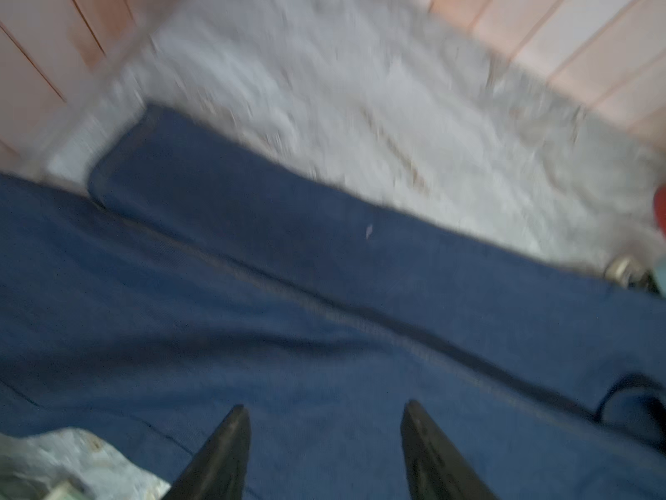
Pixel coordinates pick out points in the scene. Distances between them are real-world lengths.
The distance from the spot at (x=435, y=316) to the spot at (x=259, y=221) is 19 centimetres.
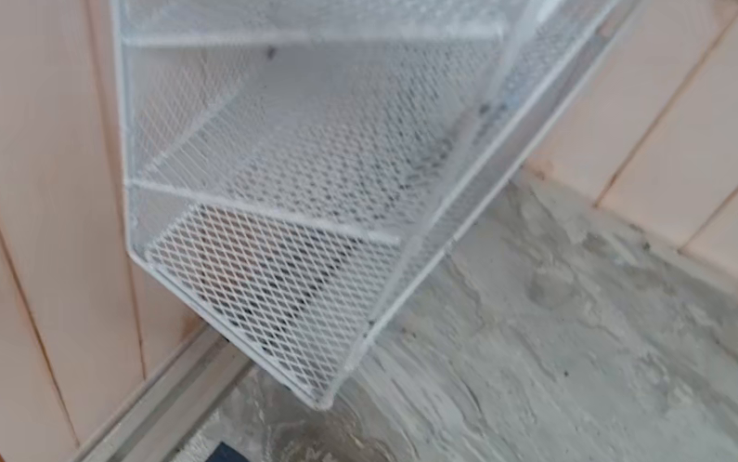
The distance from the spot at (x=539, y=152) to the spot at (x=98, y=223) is 40 centimetres.
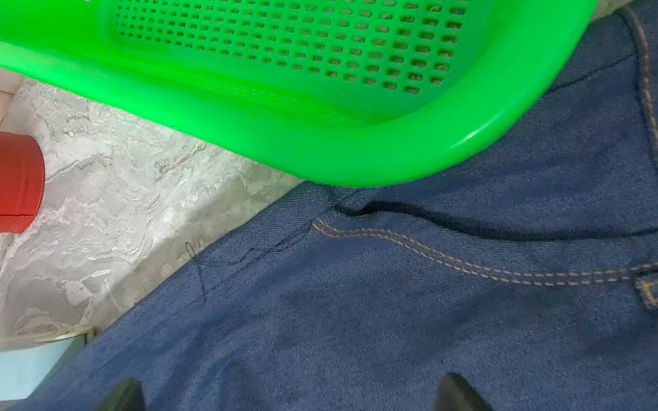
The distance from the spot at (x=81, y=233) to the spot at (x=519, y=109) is 35 centimetres.
